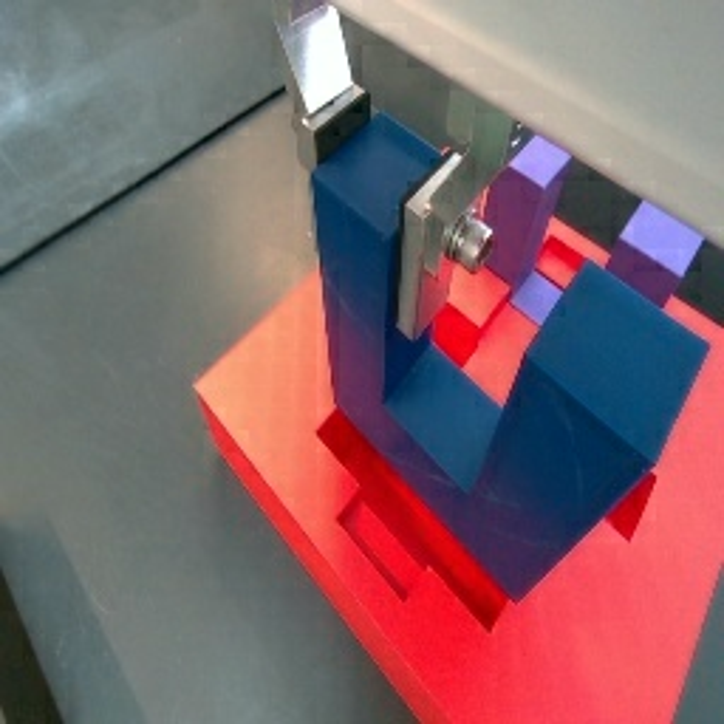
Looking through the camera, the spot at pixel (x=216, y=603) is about 23.6 cm away.
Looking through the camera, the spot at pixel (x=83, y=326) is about 32.2 cm away.
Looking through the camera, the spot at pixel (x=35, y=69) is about 35.8 cm away.
